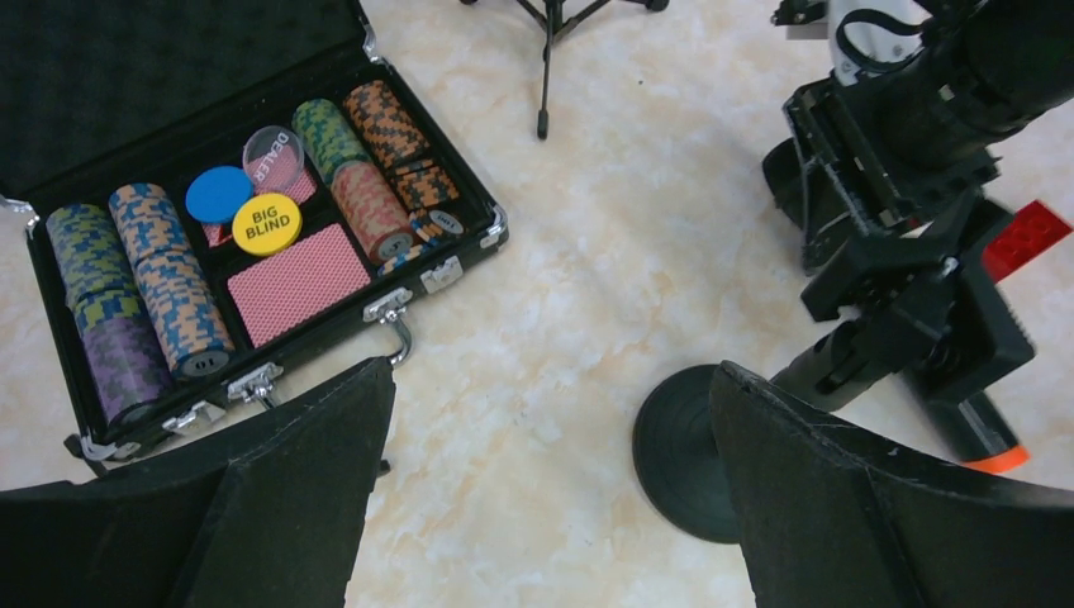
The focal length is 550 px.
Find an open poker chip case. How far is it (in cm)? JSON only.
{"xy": [443, 272], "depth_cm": 36.9}
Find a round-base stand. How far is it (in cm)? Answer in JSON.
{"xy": [671, 443], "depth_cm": 33.7}
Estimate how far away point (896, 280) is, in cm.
15.2
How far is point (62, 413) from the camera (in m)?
0.375
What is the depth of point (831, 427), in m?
0.096
